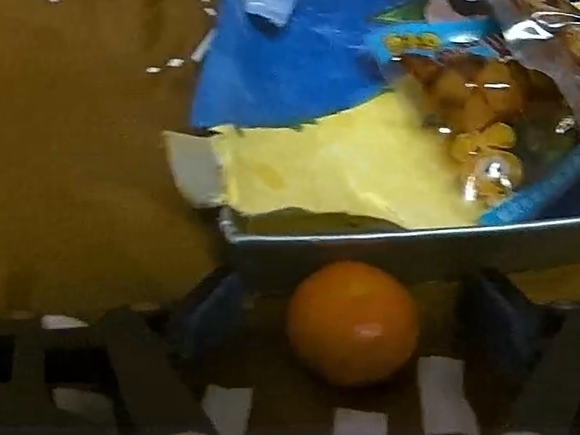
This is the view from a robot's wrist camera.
Is the orange ball over 2 centimeters wide? (yes/no)
Answer: Yes.
Tell me the move, in the camera's own directions (left/right, up/down, forward/back), that brings the orange ball at (x=353, y=322) to where the snack tray at (x=268, y=260) is.
Answer: Left: 2.1 centimeters, then up: 1.2 centimeters, then forward: 1.2 centimeters.
